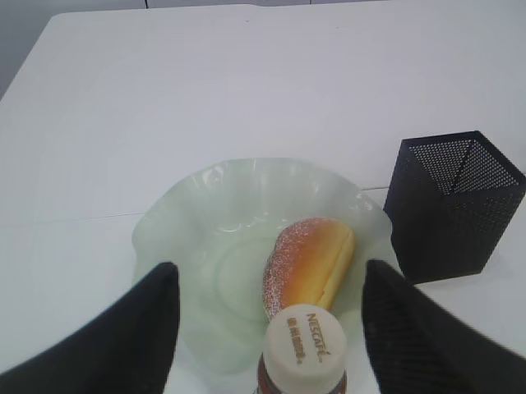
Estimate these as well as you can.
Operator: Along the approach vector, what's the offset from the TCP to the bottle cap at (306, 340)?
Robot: About 2.1 cm.
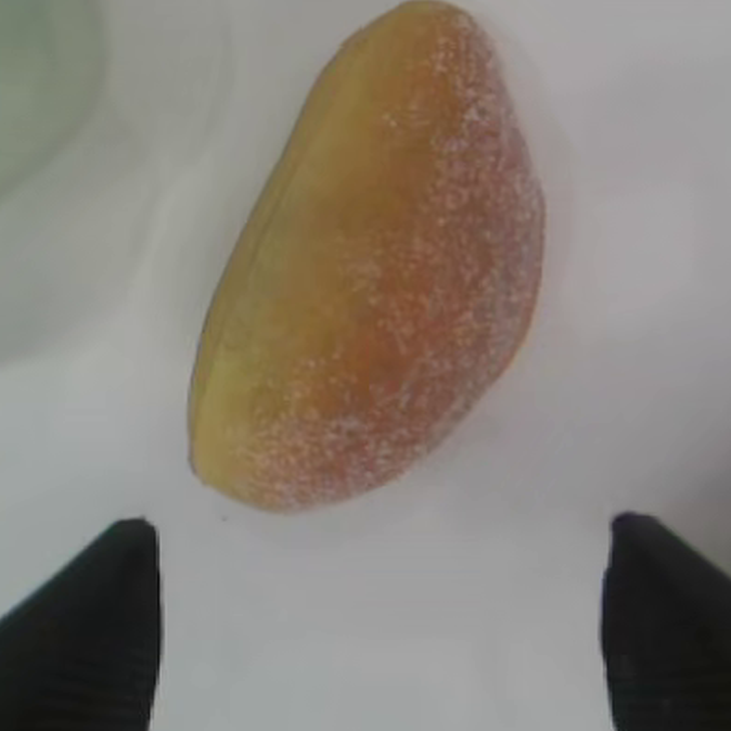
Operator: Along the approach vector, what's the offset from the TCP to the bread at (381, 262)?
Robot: About 6.6 cm.
